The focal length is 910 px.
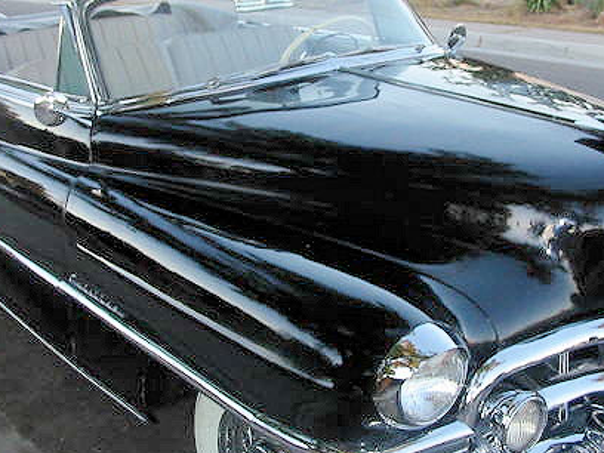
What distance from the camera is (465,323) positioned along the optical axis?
2.10 m

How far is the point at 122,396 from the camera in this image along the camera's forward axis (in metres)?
2.71

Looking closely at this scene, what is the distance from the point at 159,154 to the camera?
293cm

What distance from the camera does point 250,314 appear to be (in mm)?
2201

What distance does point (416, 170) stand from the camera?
255 centimetres

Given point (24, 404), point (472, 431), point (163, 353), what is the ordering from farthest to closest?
point (24, 404) → point (163, 353) → point (472, 431)

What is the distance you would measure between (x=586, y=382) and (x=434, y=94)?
1.26 metres

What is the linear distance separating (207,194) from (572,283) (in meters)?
1.10

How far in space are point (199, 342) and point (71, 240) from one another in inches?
30.8

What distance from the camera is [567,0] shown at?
15202mm

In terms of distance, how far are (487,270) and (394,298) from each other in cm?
30

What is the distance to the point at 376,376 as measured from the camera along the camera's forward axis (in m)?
1.95

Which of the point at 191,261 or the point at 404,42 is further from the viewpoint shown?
the point at 404,42

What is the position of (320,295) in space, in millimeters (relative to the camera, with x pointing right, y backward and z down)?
(44, -2150, 162)

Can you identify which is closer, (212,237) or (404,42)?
(212,237)

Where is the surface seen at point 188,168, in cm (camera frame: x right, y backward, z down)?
(-35, -286, -18)

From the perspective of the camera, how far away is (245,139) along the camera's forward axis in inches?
112

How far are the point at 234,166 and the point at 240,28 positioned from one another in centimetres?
92

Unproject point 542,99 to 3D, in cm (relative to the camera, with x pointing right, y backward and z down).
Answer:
(81, -303, -43)

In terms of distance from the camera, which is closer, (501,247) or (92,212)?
(501,247)

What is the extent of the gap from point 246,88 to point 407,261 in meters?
1.20

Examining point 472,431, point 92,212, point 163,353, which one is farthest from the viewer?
point 92,212

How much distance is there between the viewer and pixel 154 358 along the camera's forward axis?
2.46m
